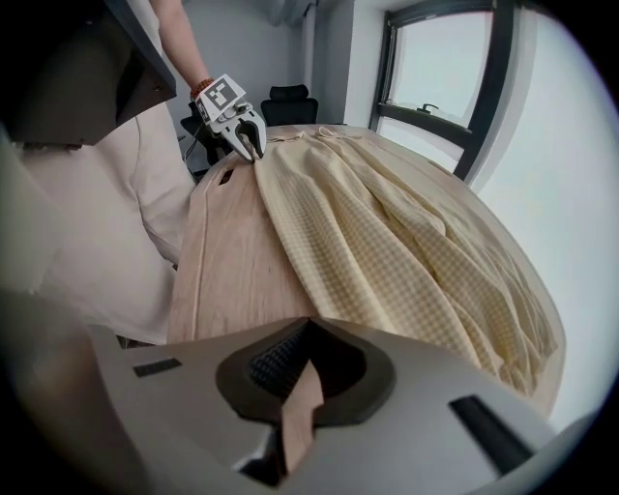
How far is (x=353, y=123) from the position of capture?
100.5cm

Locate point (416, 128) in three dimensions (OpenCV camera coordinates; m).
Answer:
(0.721, -0.788, 0.679)

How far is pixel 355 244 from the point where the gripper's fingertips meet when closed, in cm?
8.2

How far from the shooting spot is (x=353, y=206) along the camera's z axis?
0.535 feet

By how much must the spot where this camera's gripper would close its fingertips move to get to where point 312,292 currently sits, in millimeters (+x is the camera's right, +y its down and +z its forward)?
(10, -14, 10)

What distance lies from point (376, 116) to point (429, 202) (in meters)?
1.372

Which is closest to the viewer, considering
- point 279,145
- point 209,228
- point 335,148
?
point 209,228

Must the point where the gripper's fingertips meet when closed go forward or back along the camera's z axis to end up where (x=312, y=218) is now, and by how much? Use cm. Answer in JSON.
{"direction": "forward", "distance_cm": 6.1}

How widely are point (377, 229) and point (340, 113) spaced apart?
1.413 m

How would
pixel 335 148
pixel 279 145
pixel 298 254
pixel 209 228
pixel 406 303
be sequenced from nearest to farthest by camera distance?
pixel 406 303, pixel 298 254, pixel 209 228, pixel 335 148, pixel 279 145

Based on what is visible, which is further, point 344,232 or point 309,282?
point 344,232

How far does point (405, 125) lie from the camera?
752 millimetres

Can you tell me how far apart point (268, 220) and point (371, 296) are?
0.145 m

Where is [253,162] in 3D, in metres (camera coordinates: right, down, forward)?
(-0.133, -0.200, 0.312)

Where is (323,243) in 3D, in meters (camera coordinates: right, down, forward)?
(0.015, -0.002, 0.145)

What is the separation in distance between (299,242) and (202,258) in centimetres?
11.2

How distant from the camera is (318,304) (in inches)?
4.36

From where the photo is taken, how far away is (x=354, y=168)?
0.803 ft

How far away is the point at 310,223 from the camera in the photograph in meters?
0.165

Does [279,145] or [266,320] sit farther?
[279,145]

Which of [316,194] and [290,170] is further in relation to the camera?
[290,170]

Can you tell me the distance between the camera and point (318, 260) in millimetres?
136

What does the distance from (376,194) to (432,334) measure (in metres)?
0.178

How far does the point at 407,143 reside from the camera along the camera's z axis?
804 mm

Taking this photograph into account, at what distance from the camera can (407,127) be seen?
744mm

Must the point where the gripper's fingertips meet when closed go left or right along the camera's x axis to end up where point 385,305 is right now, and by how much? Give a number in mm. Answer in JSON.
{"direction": "right", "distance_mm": 68}

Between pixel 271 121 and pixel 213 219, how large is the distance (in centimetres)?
142.4
